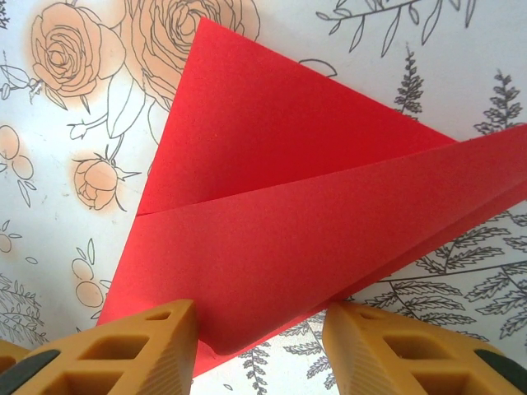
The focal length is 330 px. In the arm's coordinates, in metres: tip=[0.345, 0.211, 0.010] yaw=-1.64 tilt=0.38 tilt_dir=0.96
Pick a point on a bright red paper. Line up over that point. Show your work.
Bright red paper: pixel (321, 189)
Going straight down, the gripper lands at: (266, 315)
Gap right in the picture: about 0.015 m
Gap up in the picture: about 0.039 m
Picture right, in the arm's axes = (cos(yaw), sin(yaw)) = (cos(-1.64), sin(-1.64)) = (-0.069, -0.998)
Picture up, in the arm's axes = (-sin(yaw), cos(yaw)) = (0.998, -0.069)
Move = gap right * picture right + gap up * picture up = 0.015 * (-0.069, -0.998) + 0.039 * (0.998, -0.069) = (0.038, -0.018) m
Goal = tip + move = (0.345, 0.211) + (0.038, -0.018) = (0.383, 0.193) m
Distance to move = sqrt(0.038^2 + (-0.018)^2) = 0.042 m
Lined up already (within 0.02 m)? 0.042 >= 0.02, so no
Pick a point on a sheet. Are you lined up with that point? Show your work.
Sheet: pixel (469, 84)
Going straight down, the gripper lands at: (266, 315)
Gap right in the picture: about 0.044 m
Gap up in the picture: about 0.062 m
Picture right, in the arm's axes = (cos(yaw), sin(yaw)) = (cos(-1.64), sin(-1.64)) = (-0.069, -0.998)
Picture up, in the arm's axes = (-sin(yaw), cos(yaw)) = (0.998, -0.069)
Move = gap right * picture right + gap up * picture up = 0.044 * (-0.069, -0.998) + 0.062 * (0.998, -0.069) = (0.059, -0.048) m
Goal = tip + move = (0.345, 0.211) + (0.059, -0.048) = (0.404, 0.163) m
Distance to move = sqrt(0.059^2 + (-0.048)^2) = 0.076 m
Lined up (within 0.02 m)? 0.076 >= 0.02, so no
